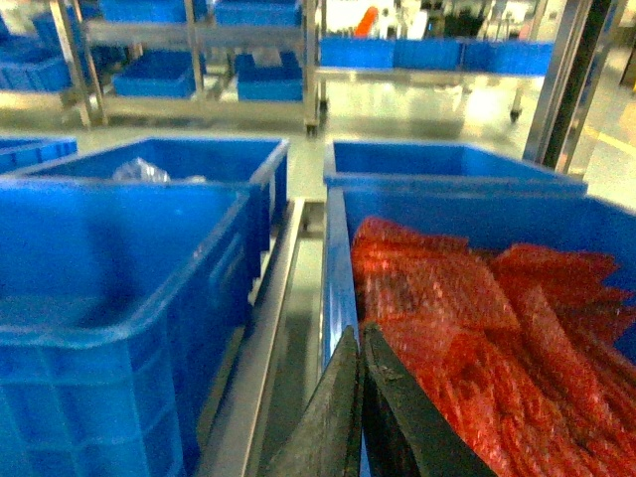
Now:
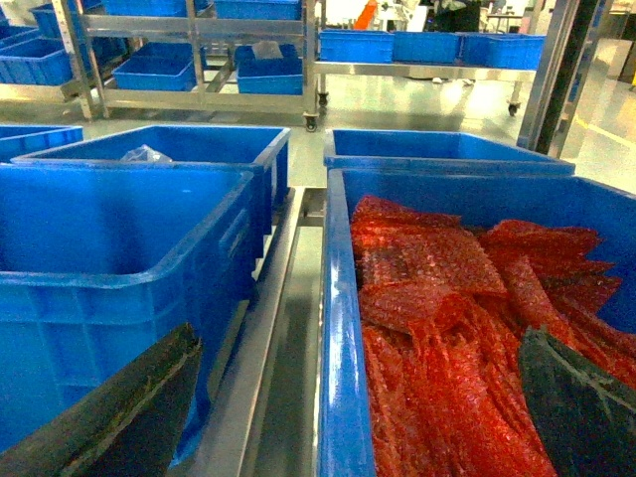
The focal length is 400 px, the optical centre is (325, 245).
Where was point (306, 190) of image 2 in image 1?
[306, 203]
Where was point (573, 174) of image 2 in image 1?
[586, 192]
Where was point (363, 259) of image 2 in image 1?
[365, 288]
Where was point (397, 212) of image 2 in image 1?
[400, 234]
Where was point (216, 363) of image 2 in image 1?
[208, 400]
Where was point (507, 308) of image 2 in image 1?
[521, 344]
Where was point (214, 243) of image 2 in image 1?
[204, 278]
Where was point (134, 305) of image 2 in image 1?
[109, 364]
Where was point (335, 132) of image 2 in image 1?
[335, 145]
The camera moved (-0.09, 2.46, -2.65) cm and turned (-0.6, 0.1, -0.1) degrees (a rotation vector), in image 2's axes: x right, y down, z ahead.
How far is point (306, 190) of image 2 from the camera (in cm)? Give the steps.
In image 1: (306, 203)
Lens distortion: small
Without the rotation = (306, 203) rotated by (0.6, -0.1, 0.1) degrees = (305, 199)
Disparity in y = 199 - 190 = 9 px, too small to triangulate
Estimated depth: about 100.9 cm
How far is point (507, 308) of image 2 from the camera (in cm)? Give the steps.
In image 1: (521, 344)
Lens distortion: small
Without the rotation = (521, 344) rotated by (0.6, -0.1, 0.1) degrees = (519, 340)
Disparity in y = 340 - 308 = 32 px
Pixels from centre = 340 - 245 = 95 px
Depth = (focal length * move down - pixels from centre * move ahead) / disparity = (400 * 2.46 - 95 * (-2.65)) / 32 = (984 - (-251.75)) / 32 = 1235.75 / 32 = 38.6 cm
